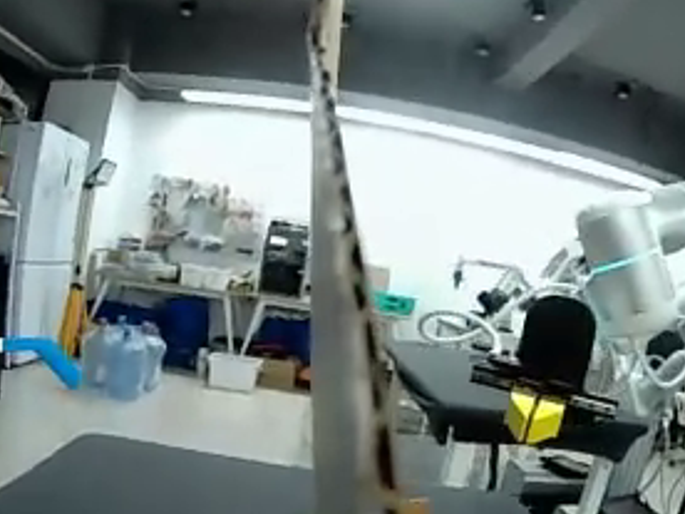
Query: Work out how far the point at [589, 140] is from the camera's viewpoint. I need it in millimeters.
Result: about 4702 millimeters
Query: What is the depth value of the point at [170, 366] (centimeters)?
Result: about 421.8 centimeters
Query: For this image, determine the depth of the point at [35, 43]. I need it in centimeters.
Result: about 399.8 centimeters
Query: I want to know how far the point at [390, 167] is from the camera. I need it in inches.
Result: about 193.4 inches
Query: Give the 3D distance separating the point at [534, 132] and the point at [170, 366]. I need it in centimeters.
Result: about 395.1 centimeters
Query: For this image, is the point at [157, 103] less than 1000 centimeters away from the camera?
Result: yes
